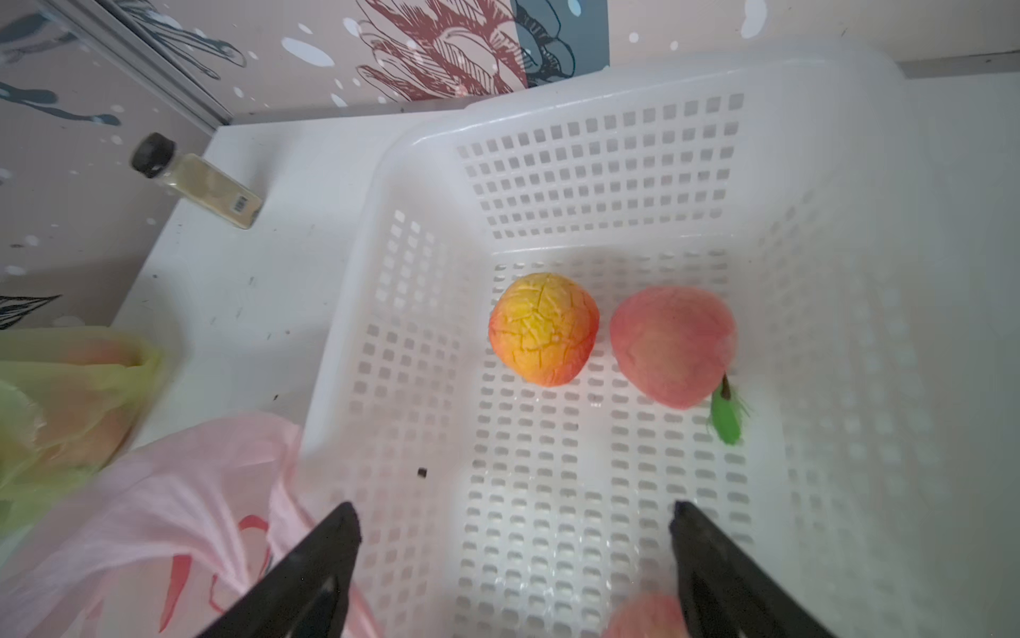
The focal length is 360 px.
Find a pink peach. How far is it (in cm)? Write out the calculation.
Pixel: (670, 344)
Endpoints: (642, 392), (699, 289)
Size in the image = √((699 − 642)² + (392 − 289)²) = 118 px
Physical size ≈ 5.8 cm
Distance = focal length × physical size / size in the image = 360 × 5.8 / 118 = 17.7 cm
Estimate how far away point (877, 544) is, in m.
0.152
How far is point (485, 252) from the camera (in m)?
0.290
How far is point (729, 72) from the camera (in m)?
0.173
